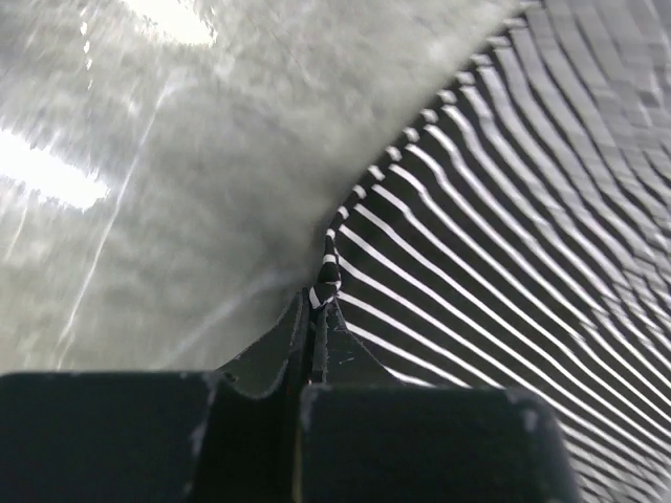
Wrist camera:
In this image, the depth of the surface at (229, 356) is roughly 16.6 centimeters.
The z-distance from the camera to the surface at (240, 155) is 14.0 centimeters.
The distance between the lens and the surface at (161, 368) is 15.8 centimeters.
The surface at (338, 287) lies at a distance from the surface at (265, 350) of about 7.2 centimeters.
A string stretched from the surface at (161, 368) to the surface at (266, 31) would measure 12.6 centimeters.
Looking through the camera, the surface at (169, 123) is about 12.9 centimeters away.
